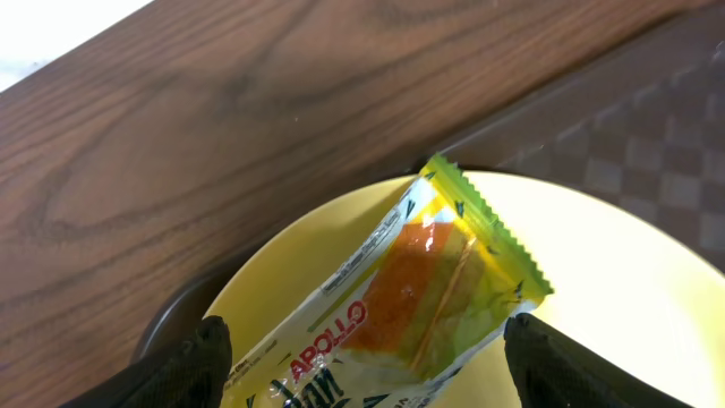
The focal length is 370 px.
### From the tips of the fingers, how far is it to the brown tray at pixel (613, 134)? (Unit: inches) A rough figure will do. Number only.
5

### How close are the fingertips to the plate at pixel (636, 304), distance-wise? (Unit: inches) A rough figure will do. Number only.
3

